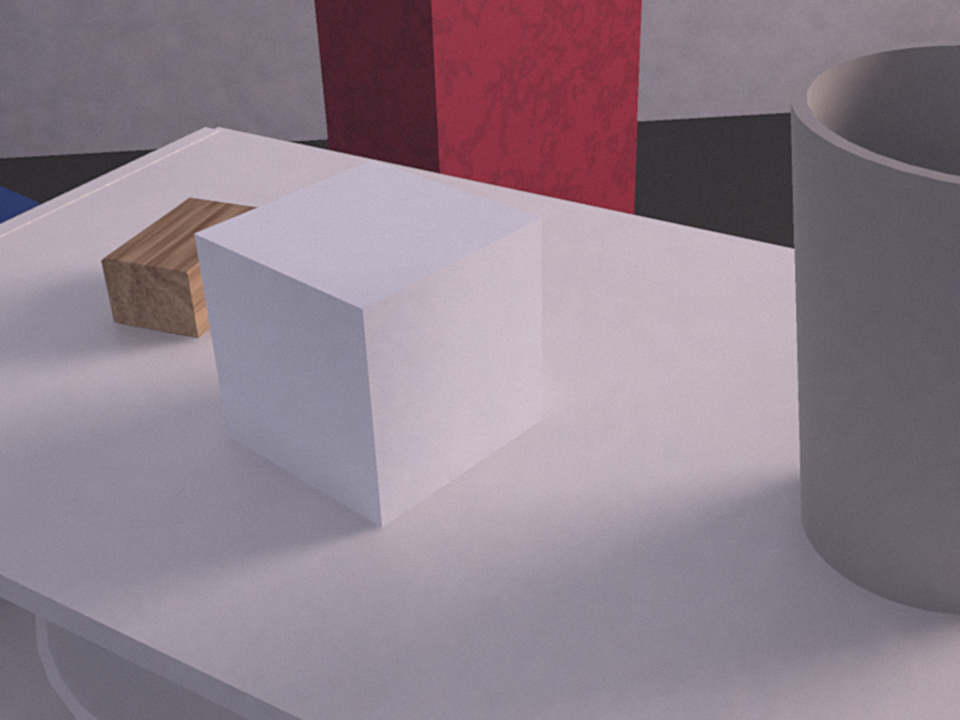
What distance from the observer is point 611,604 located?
0.250 metres

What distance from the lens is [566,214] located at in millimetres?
412

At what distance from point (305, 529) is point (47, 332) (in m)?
0.126

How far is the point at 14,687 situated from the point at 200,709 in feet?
0.229

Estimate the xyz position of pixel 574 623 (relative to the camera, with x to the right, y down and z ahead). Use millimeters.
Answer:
(19, 53, 246)

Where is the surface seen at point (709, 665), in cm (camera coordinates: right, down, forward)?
(4.4, 5.8, 23.5)

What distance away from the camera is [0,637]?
1.439 feet

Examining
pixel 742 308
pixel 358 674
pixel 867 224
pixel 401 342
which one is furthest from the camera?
pixel 742 308

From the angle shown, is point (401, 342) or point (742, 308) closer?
point (401, 342)

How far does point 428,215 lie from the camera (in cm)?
28.2

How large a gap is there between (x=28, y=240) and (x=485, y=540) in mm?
219

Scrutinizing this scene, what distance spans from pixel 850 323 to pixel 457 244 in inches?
3.46

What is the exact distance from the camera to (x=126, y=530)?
0.275 m

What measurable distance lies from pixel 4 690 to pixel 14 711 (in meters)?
0.012

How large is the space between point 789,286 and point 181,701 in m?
0.234

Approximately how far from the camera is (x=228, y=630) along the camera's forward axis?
0.247 meters

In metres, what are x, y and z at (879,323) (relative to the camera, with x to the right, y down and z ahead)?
(0.070, -0.006, 0.214)

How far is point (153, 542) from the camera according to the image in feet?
0.890

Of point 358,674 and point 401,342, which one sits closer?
point 358,674

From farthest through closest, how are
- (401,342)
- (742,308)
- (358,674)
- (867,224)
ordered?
1. (742,308)
2. (401,342)
3. (358,674)
4. (867,224)

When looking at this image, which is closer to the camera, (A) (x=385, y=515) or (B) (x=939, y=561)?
(B) (x=939, y=561)

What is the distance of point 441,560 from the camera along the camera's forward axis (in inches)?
10.36

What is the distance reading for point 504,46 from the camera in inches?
60.76
